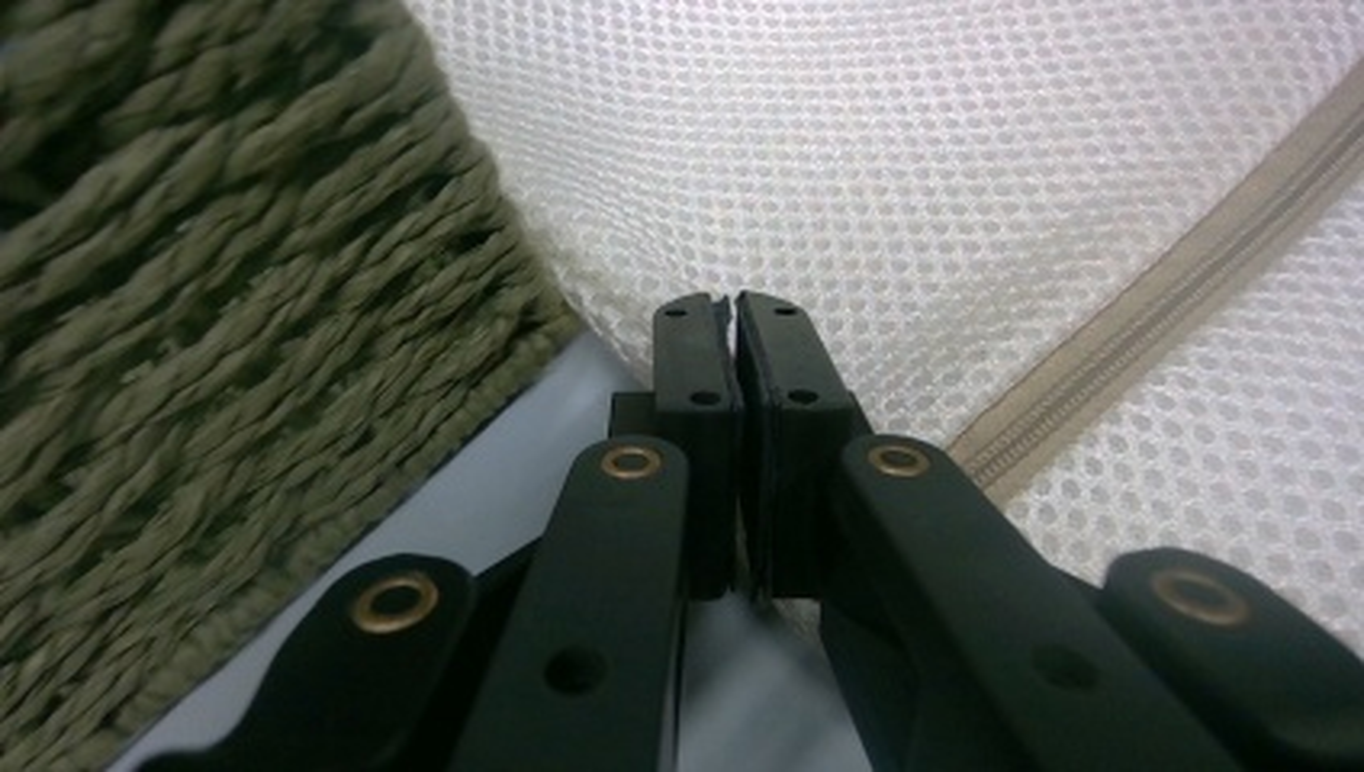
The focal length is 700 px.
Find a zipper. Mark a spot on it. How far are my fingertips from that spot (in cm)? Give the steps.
Where the fingertips would meet: pixel (713, 356), depth ≈ 10.8 cm
Zipper: pixel (1159, 275), depth ≈ 11.6 cm
Ahead = object depth - fingertip depth = 11.6 - 10.8 = 0.8 cm
Right of the fingertips ≈ 7.5 cm
Down from the fingertips ≈ -1.4 cm
Straight-line distance = √(ahead² + right² + down²) = √(0.8² + 7.5² + (-1.4)²) = 7.7 cm
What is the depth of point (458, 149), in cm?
7.9
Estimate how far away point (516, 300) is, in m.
0.10
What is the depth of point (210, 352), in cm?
7.3
